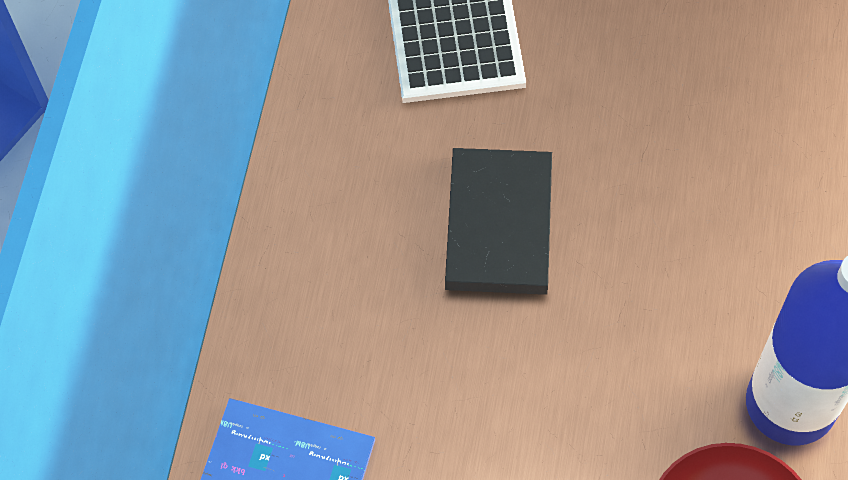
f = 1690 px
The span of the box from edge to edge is 0.10 m.
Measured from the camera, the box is 1.68 m away.
